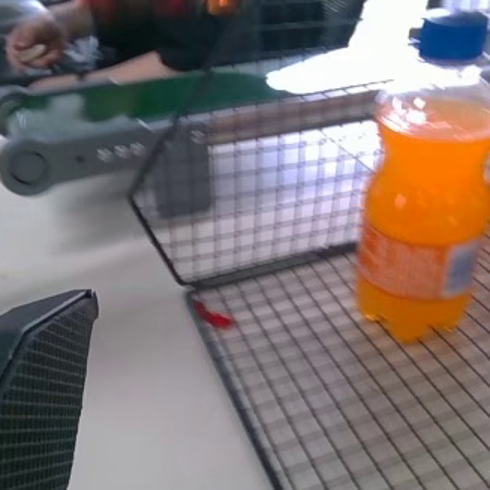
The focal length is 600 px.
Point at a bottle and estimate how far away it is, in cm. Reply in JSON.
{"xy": [439, 117], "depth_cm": 26.0}
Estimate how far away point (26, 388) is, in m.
0.071
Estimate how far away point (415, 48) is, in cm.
27.3
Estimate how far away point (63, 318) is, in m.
0.085
